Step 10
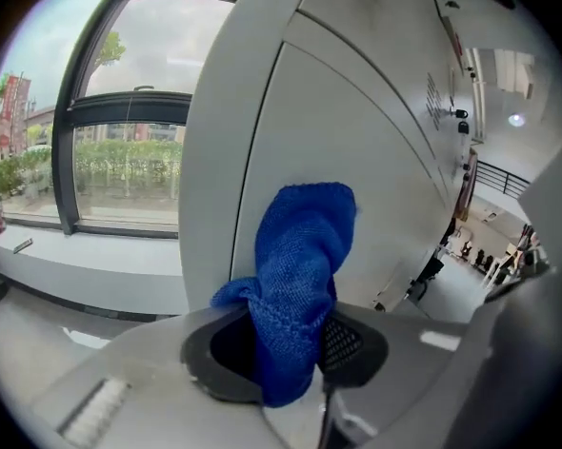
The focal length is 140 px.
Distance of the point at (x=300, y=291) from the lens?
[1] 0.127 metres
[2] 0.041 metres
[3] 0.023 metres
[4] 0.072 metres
4
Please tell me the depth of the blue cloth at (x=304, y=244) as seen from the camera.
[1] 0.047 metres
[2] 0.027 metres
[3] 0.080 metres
3
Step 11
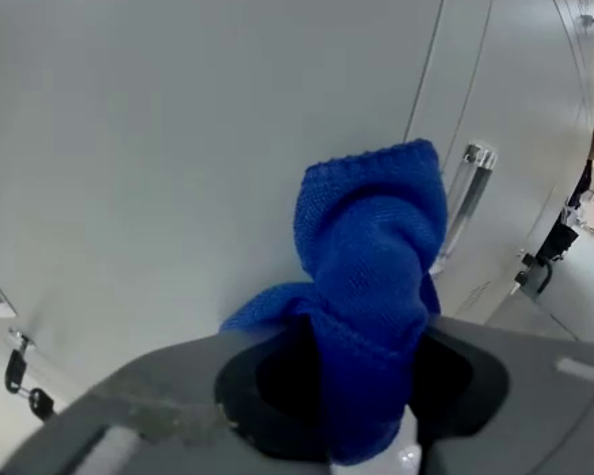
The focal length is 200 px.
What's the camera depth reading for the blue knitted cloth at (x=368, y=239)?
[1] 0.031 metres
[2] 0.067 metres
2
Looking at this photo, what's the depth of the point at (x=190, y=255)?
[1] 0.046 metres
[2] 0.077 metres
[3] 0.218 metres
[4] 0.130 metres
2
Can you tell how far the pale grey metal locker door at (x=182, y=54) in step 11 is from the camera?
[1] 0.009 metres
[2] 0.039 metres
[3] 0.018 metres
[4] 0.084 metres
2
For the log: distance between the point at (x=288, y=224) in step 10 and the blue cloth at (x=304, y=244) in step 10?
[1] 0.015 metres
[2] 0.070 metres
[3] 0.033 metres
1
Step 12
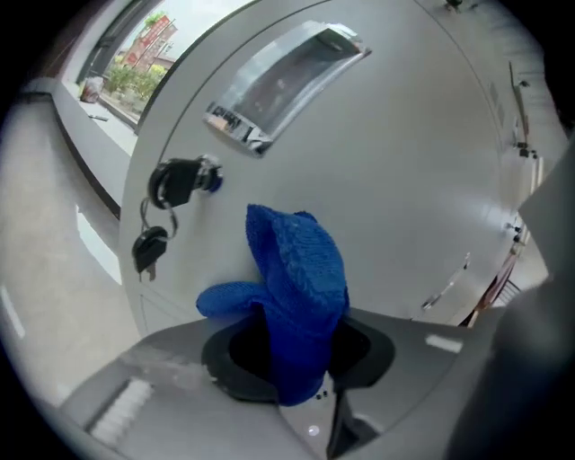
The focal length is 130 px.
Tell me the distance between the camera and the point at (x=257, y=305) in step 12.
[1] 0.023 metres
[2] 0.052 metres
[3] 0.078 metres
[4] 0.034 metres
3
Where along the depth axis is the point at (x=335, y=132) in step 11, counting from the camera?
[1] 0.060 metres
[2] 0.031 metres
1
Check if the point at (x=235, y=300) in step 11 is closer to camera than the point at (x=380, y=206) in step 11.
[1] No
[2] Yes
1
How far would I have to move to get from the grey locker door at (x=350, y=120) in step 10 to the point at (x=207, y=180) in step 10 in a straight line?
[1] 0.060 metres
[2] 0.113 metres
2
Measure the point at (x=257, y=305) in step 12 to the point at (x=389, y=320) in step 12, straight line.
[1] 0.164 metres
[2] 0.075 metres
2
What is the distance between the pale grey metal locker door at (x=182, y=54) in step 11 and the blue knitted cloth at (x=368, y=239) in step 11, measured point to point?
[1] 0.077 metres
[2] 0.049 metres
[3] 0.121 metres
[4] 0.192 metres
1
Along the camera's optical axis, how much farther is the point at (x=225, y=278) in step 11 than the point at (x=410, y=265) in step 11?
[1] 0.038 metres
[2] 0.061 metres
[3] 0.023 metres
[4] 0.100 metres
3
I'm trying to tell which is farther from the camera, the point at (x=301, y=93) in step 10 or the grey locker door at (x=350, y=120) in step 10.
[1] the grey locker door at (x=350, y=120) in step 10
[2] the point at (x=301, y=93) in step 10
1
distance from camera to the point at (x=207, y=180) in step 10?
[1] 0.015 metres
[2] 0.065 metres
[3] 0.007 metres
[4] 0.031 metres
2
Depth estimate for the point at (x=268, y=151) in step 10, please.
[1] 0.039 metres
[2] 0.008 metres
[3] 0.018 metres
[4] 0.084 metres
4
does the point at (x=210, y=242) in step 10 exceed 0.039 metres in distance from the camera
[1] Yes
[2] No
1
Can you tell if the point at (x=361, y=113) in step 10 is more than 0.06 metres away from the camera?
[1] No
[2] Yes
2
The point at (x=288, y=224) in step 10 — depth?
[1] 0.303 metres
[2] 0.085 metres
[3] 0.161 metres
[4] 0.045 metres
2
